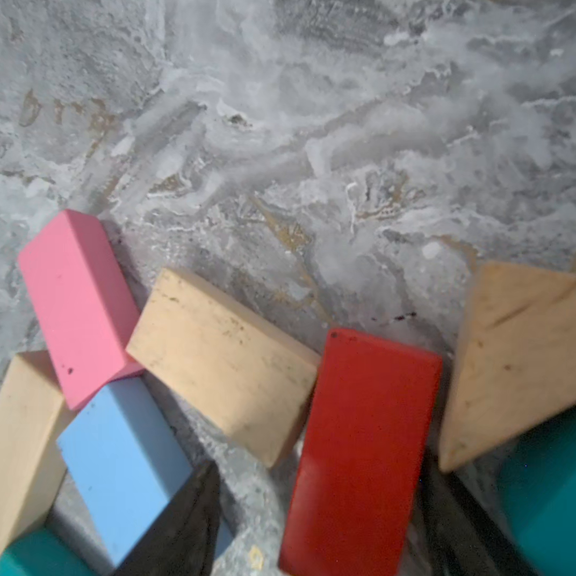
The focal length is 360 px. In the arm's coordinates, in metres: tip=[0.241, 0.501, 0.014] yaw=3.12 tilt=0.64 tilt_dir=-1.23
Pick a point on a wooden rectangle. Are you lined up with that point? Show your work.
Wooden rectangle: at (222, 361)
Spot straight below the gripper: (325, 480)
Gap right in the image ≈ -0.025 m
Gap up in the image ≈ 0.028 m
Image right, in the arm's axes = (cos(yaw), sin(yaw)) = (cos(3.12), sin(3.12)) = (-1.000, 0.022)
Image up, in the arm's axes = (-sin(yaw), cos(yaw)) = (-0.022, -1.000)
Move = gap right · image right + gap up · image up = -0.025 · (-1.000, 0.022) + 0.028 · (-0.022, -1.000) = (0.024, -0.029) m
Target = tip + move = (0.241, 0.501) + (0.024, -0.029) = (0.265, 0.472) m
Length of the move = √(0.024² + (-0.029)²) = 0.038 m
Lined up (within 0.02 m)? 0.038 ≥ 0.02, so no
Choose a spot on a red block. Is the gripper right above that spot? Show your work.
Red block: at (359, 462)
Spot straight below the gripper: (325, 480)
Gap right in the image ≈ 0.012 m
Gap up in the image ≈ 0.010 m
Image right, in the arm's axes = (cos(yaw), sin(yaw)) = (cos(3.12), sin(3.12)) = (-1.000, 0.022)
Image up, in the arm's axes = (-sin(yaw), cos(yaw)) = (-0.022, -1.000)
Move = gap right · image right + gap up · image up = 0.012 · (-1.000, 0.022) + 0.010 · (-0.022, -1.000) = (-0.012, -0.010) m
Target = tip + move = (0.241, 0.501) + (-0.012, -0.010) = (0.229, 0.491) m
Length of the move = √((-0.012)² + (-0.010)²) = 0.016 m
Lined up (within 0.02 m)? 0.016 < 0.02, so yes
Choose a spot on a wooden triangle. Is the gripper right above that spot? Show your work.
Wooden triangle: at (549, 344)
Spot straight below the gripper: (325, 480)
Gap right in the image ≈ 0.048 m
Gap up in the image ≈ 0.035 m
Image right, in the arm's axes = (cos(yaw), sin(yaw)) = (cos(3.12), sin(3.12)) = (-1.000, 0.022)
Image up, in the arm's axes = (-sin(yaw), cos(yaw)) = (-0.022, -1.000)
Move = gap right · image right + gap up · image up = 0.048 · (-1.000, 0.022) + 0.035 · (-0.022, -1.000) = (-0.049, -0.034) m
Target = tip + move = (0.241, 0.501) + (-0.049, -0.034) = (0.192, 0.467) m
Length of the move = √((-0.049)² + (-0.034)²) = 0.060 m
Lined up (within 0.02 m)? 0.060 ≥ 0.02, so no
